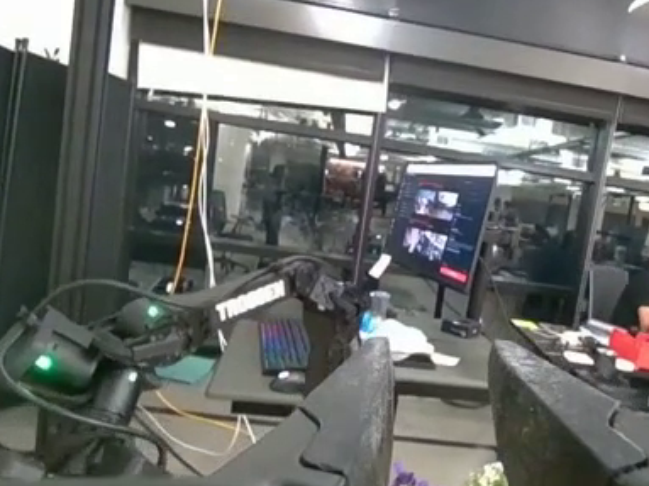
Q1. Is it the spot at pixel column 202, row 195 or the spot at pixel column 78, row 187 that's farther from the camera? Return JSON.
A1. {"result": "spot at pixel column 202, row 195"}

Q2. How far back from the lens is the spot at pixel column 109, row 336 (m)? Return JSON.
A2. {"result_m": 0.55}

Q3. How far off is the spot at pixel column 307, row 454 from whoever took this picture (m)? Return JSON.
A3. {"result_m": 0.06}

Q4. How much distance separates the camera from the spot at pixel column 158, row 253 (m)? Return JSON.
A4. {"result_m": 3.71}

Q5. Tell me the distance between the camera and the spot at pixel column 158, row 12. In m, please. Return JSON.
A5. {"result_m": 3.51}

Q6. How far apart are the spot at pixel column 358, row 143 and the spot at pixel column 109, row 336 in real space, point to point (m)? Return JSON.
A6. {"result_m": 3.14}

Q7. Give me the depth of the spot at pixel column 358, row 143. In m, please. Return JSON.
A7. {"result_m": 3.57}

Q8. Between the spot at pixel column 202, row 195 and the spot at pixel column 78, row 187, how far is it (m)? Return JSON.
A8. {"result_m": 2.96}

